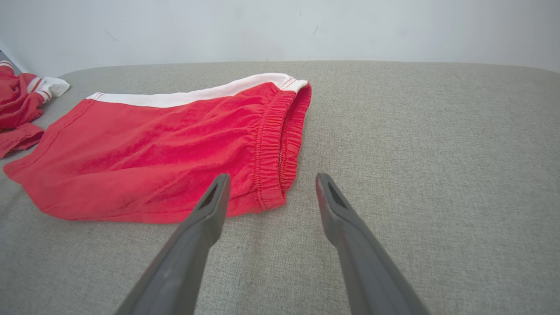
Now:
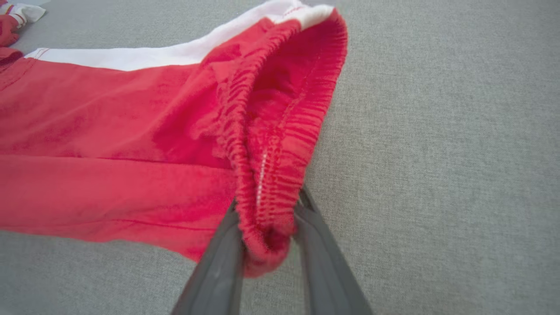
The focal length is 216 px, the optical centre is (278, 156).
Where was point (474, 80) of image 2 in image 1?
[453, 183]
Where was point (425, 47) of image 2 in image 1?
[408, 148]
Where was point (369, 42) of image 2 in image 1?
[357, 142]
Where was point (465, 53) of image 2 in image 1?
[444, 154]
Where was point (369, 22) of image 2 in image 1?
[357, 121]
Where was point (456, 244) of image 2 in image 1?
out of view
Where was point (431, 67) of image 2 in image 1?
[413, 169]
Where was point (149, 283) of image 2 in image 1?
out of view
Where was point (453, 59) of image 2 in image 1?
[433, 160]
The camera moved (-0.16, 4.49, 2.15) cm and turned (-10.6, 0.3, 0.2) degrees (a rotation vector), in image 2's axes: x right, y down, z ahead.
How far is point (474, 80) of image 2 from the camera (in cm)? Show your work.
Match in image 1: (453, 183)
Lens distortion: too large to triangulate
Estimated depth ≈ 15.0 cm
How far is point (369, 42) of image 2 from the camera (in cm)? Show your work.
Match in image 1: (357, 142)
Lens distortion: small
Corrected for the turn = (357, 142) rotated by (10.6, -0.3, -0.2) degrees = (358, 101)
Shift in y = 101 − 42 = 59 px
Pixels from centre = 101 − 156 = -55 px
Depth = (focal length × move down − pixels from centre × move ahead) ÷ shift = (216 × 4.49 − (-55) × 2.15) ÷ 59 = (969.84 − (-118.25)) ÷ 59 = 1088.09 ÷ 59 = 18.4 cm
